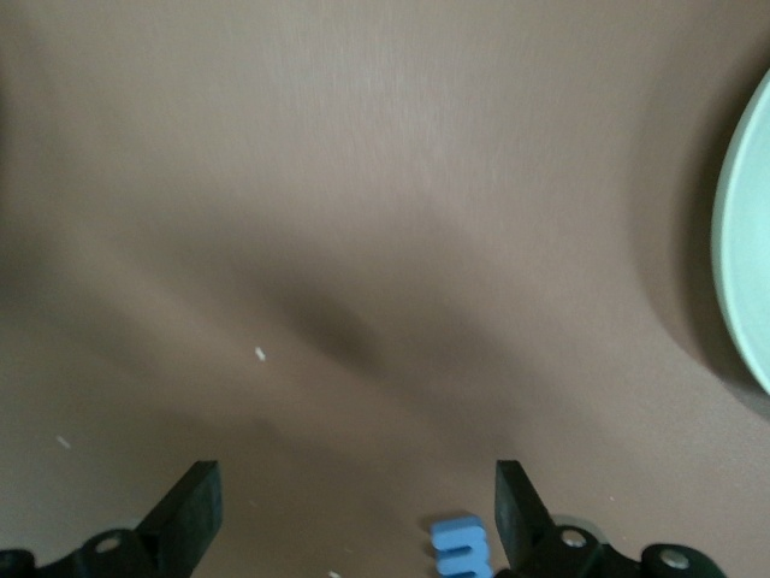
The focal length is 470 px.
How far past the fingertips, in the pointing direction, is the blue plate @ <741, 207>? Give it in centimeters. That'd be 2 centimeters.
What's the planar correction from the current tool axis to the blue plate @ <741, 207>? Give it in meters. Move 0.14 meters right and 0.09 meters up.
